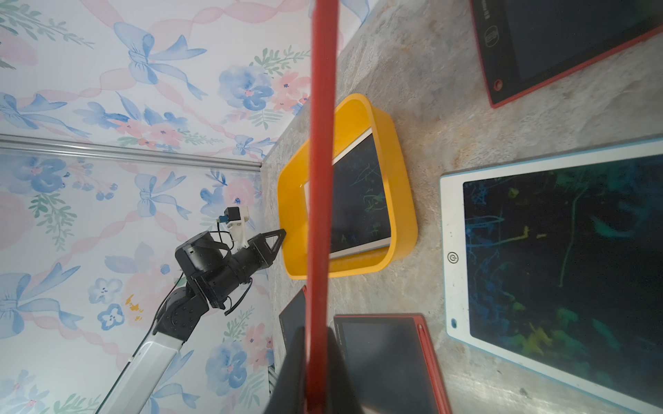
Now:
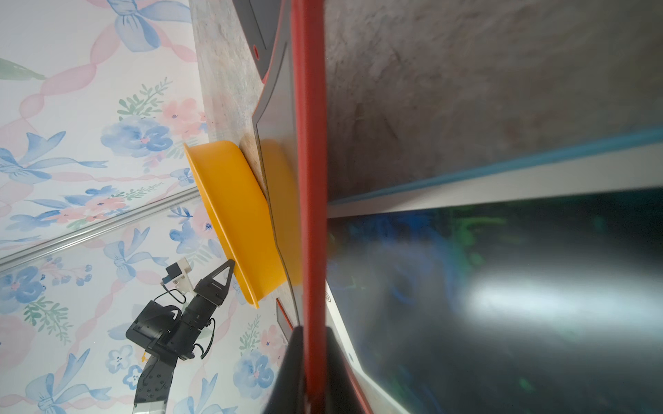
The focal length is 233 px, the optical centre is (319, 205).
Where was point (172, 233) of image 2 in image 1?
[203, 191]
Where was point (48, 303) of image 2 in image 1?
[60, 202]
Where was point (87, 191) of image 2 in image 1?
[165, 114]
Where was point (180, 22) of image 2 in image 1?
[355, 15]
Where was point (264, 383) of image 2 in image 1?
[235, 382]
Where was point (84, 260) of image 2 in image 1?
[112, 178]
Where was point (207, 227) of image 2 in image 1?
[236, 201]
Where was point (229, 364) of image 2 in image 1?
[208, 345]
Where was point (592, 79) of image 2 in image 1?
out of view
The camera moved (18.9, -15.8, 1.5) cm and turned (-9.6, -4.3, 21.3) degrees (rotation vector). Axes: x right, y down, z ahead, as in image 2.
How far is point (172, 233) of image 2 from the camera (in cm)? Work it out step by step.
In image 1: (203, 191)
Lens distortion: small
With the camera's turn undone = (203, 191) rotated by (9.6, 4.3, -21.3) degrees = (219, 193)
Shift in x = 219 - 172 = 47 px
Pixels from centre = 219 - 319 = -100 px
Depth = (focal length * move right - pixels from centre * move ahead) / shift = (233 * 18.9 - (-100) * 1.5) / 47 = (4403.7 - (-150)) / 47 = 4553.7 / 47 = 96.9 cm
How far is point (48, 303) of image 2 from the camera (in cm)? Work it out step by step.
In image 1: (60, 202)
Lens distortion: small
With the camera's turn undone = (60, 202) rotated by (9.6, 4.3, -21.3) degrees = (108, 249)
Shift in x = 108 - 48 = 60 px
Pixels from centre = 108 - 319 = -211 px
Depth = (focal length * move right - pixels from centre * move ahead) / shift = (233 * 18.9 - (-211) * 1.5) / 60 = (4403.7 - (-316.5)) / 60 = 4720.2 / 60 = 78.7 cm
